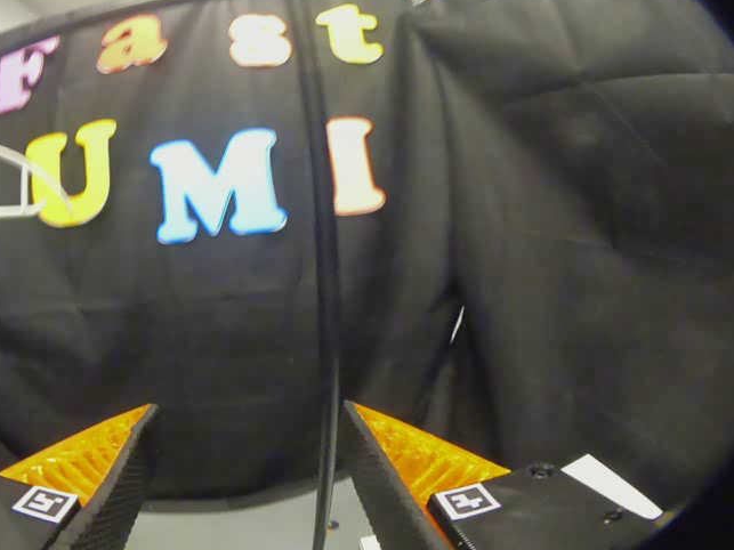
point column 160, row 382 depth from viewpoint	850 mm
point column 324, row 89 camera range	936 mm
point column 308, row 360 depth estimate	989 mm
